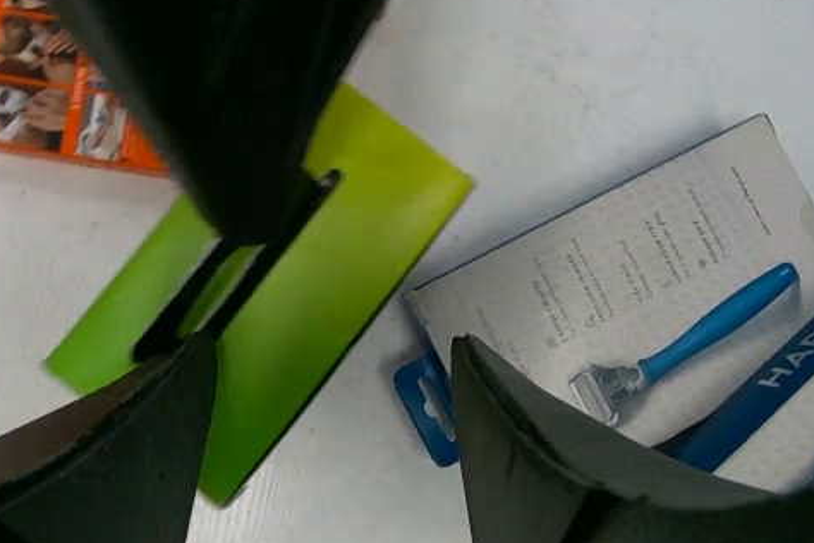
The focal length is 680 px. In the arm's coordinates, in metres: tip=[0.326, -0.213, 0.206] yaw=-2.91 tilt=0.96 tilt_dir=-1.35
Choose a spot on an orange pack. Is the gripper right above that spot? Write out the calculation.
Orange pack: at (9, 83)
Spot straight below the gripper: (336, 347)
Error right in the picture ≈ -0.161 m
Error up in the picture ≈ 0.116 m
Picture right, in the arm's axes = (cos(yaw), sin(yaw)) = (cos(-2.91), sin(-2.91)) = (-0.973, -0.230)
Picture up, in the arm's axes = (-sin(yaw), cos(yaw)) = (0.230, -0.973)
Move = error right × picture right + error up × picture up = -0.161 × (-0.973, -0.230) + 0.116 × (0.230, -0.973) = (0.183, -0.076) m
Target = tip + move = (0.326, -0.213) + (0.183, -0.076) = (0.509, -0.289) m
Distance to move = √(0.183² + (-0.076)²) = 0.198 m
Lined up (within 0.02 m)? 0.198 ≥ 0.02, so no
